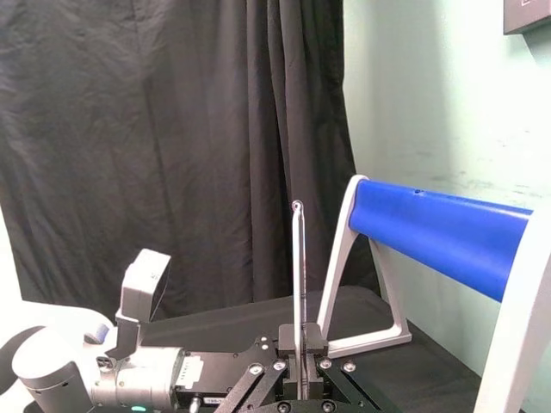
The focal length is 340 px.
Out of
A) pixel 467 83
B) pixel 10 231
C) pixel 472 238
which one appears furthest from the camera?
pixel 10 231

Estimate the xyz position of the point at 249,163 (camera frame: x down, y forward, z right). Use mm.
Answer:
(-153, 1078, -94)

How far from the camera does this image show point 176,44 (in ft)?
3.619

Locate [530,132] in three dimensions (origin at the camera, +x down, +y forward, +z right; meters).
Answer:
(-0.146, 0.614, 0.460)

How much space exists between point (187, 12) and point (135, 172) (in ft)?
1.834

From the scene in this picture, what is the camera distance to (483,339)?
82.5 centimetres

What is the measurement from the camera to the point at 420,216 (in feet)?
1.109

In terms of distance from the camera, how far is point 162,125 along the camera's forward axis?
115.4cm

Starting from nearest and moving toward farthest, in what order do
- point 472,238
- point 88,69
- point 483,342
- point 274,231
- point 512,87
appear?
point 472,238, point 512,87, point 483,342, point 274,231, point 88,69

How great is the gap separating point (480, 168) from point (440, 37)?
12.94 inches

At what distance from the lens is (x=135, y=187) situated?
1.207 metres

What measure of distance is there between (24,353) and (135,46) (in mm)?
1080

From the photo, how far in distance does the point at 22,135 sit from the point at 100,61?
40.7 centimetres

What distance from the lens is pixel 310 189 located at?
2.938 feet

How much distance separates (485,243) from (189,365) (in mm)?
286

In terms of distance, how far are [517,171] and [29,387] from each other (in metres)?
0.805

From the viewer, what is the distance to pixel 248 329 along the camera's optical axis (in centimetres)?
62.9

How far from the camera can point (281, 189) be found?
103.1 centimetres

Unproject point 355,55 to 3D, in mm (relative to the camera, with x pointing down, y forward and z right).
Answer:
(-562, 1210, 273)

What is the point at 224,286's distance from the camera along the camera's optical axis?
3.884ft

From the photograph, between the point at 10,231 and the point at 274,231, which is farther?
the point at 10,231

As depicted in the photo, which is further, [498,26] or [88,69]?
[88,69]

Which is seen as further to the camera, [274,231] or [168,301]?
[168,301]
